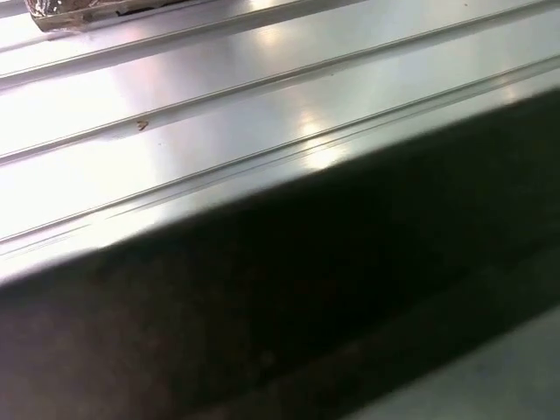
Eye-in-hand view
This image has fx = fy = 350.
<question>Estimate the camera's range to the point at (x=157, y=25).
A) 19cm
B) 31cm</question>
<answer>A) 19cm</answer>
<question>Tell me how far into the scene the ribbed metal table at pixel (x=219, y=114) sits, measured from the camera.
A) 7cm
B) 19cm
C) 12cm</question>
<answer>B) 19cm</answer>
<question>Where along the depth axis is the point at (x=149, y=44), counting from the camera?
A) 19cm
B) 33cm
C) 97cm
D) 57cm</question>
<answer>A) 19cm</answer>
